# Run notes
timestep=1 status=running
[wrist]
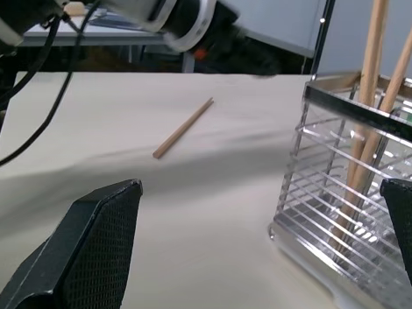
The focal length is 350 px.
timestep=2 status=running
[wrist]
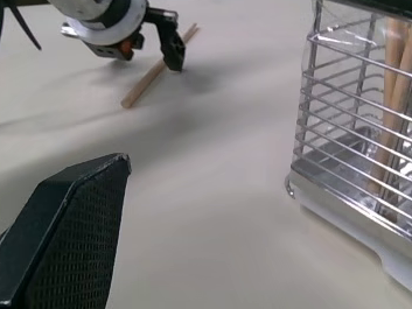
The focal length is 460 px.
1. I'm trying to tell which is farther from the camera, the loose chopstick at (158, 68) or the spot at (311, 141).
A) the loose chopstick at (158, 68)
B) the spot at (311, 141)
A
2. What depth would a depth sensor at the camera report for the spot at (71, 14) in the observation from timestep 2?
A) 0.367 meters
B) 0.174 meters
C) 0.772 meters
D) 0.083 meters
A
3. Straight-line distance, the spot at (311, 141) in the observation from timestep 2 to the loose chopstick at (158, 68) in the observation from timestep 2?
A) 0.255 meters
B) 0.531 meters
A
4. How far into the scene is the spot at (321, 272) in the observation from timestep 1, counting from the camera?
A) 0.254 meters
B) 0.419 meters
A
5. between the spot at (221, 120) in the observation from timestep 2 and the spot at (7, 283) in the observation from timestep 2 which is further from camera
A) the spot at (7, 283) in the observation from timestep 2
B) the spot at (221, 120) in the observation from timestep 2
B
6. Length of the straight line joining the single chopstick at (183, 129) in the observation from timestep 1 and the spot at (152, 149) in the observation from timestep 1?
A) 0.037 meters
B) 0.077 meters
B
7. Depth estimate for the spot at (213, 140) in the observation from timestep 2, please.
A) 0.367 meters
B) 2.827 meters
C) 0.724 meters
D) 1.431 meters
A
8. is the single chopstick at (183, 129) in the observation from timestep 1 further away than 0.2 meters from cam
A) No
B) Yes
B
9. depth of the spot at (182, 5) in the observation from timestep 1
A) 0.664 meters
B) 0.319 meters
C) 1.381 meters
B
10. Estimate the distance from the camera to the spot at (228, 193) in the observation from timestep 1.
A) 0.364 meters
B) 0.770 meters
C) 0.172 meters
A
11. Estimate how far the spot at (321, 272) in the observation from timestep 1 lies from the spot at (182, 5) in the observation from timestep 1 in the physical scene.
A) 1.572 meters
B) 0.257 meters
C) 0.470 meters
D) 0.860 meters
B
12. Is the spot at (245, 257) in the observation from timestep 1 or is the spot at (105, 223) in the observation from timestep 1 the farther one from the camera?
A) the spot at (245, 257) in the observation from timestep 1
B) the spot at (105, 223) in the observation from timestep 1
A
